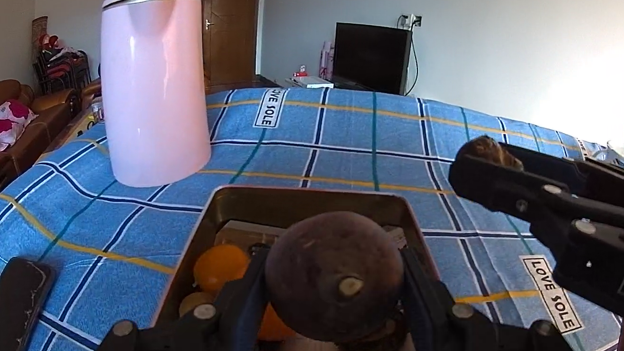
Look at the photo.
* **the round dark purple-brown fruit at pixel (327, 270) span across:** 1.8 inches
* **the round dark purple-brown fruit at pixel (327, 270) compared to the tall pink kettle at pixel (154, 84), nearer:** The round dark purple-brown fruit
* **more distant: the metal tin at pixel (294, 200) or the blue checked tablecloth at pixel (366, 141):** The blue checked tablecloth
